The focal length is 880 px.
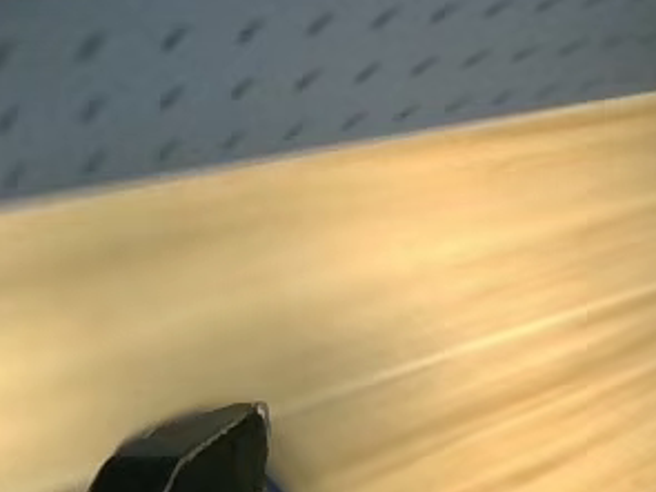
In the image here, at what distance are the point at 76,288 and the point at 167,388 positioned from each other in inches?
1.77

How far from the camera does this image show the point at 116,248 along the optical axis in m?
0.30

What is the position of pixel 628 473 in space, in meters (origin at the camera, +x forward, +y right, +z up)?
(0.288, 0.103, -0.078)

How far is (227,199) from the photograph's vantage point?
0.32 metres

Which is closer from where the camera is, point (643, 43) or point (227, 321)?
point (227, 321)

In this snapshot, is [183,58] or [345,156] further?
[345,156]

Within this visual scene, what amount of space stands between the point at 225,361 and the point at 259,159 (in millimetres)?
87

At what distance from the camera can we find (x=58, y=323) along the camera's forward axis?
0.28 m

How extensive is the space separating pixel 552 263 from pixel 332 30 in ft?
0.39

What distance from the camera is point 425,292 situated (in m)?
0.32

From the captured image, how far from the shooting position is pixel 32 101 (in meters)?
0.29

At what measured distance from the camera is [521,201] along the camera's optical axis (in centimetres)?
35.4

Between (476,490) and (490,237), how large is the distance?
4.19 inches

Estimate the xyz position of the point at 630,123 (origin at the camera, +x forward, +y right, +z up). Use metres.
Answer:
(0.395, 0.138, 0.056)

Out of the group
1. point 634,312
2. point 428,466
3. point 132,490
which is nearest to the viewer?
point 132,490

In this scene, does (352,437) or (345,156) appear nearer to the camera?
(352,437)

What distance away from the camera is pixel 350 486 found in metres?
0.27

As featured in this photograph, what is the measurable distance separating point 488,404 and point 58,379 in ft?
0.45

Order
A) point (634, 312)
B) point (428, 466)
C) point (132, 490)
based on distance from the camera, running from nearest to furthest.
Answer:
point (132, 490), point (428, 466), point (634, 312)

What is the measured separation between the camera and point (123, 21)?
27.5 cm

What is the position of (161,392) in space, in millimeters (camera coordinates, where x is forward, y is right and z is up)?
(275, -51, -46)

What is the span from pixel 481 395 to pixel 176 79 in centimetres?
14.5

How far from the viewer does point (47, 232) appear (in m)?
0.30
